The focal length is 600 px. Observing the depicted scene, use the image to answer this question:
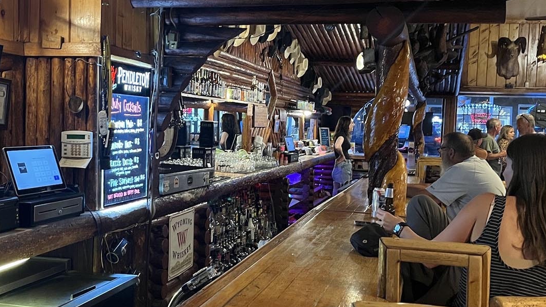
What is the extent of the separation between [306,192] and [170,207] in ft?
18.1

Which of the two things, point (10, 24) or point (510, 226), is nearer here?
point (510, 226)

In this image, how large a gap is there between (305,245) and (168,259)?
1390mm

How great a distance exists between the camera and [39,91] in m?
3.56

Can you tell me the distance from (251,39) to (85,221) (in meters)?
4.65

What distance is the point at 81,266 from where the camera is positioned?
372 cm

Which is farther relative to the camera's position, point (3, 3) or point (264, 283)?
point (3, 3)

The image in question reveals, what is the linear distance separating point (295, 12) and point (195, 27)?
2.51 feet

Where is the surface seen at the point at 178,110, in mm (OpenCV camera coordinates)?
(-791, -356, 5002)

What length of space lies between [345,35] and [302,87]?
4.90ft

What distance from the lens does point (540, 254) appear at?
6.78 feet

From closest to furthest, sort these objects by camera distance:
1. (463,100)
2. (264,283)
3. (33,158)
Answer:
(264,283) < (33,158) < (463,100)

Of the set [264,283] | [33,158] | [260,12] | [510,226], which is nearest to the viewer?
[510,226]

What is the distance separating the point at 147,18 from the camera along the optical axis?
409 cm

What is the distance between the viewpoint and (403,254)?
6.66 feet

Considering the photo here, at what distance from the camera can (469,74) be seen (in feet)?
39.1

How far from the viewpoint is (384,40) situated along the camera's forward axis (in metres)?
3.64

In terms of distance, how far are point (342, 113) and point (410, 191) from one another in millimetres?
7074

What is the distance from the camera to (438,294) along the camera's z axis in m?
2.47

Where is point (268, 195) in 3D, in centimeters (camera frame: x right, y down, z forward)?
(-6, 53, 754)

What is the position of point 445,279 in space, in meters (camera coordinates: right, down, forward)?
(0.73, 0.53, 2.50)

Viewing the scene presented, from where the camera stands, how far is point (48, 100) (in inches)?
141

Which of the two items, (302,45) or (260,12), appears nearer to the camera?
(260,12)
